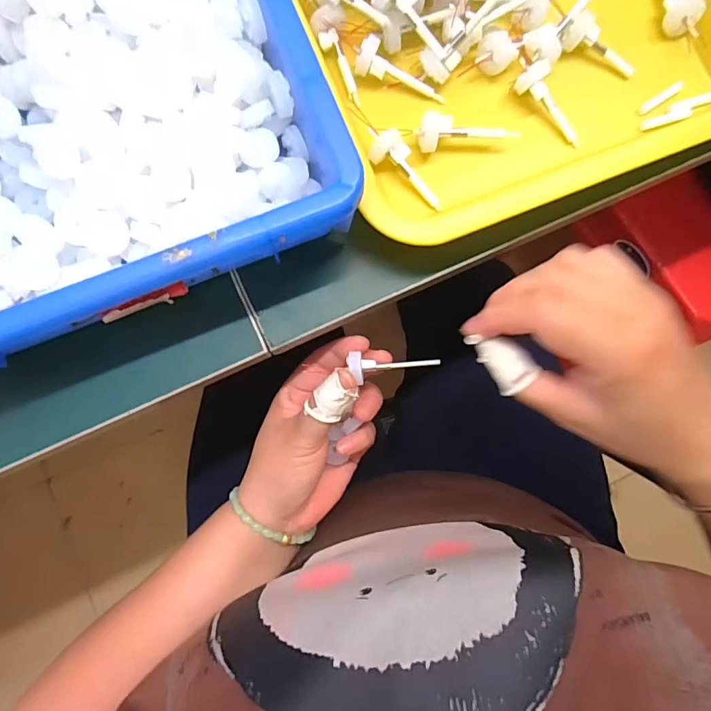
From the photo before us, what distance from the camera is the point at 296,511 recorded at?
295 millimetres

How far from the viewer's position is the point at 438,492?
390 millimetres

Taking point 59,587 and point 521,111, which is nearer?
point 521,111

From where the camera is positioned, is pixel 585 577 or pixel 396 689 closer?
pixel 396 689

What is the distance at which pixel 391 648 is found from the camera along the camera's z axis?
0.204 m

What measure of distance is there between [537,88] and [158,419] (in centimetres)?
87.1

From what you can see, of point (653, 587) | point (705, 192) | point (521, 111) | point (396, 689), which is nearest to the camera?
point (396, 689)

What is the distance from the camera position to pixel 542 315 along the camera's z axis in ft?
0.682

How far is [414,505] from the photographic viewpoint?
37.3 centimetres

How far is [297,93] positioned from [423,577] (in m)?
0.247

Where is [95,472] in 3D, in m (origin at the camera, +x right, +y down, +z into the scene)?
(-0.522, 0.235, 0.908)

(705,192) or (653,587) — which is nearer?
(653,587)

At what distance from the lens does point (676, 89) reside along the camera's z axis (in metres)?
0.274

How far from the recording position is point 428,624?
0.211 m

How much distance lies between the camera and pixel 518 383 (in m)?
0.232

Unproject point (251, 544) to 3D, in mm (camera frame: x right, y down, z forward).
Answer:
(-67, 121, 291)

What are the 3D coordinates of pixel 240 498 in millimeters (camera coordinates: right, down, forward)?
(-76, 94, 299)

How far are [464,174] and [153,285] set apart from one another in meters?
0.186

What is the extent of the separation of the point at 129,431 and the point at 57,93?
2.596ft

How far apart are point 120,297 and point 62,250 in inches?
2.20

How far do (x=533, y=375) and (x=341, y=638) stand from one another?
0.504 ft

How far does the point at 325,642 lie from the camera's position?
8.10 inches

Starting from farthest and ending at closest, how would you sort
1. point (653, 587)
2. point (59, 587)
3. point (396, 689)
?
point (59, 587), point (653, 587), point (396, 689)
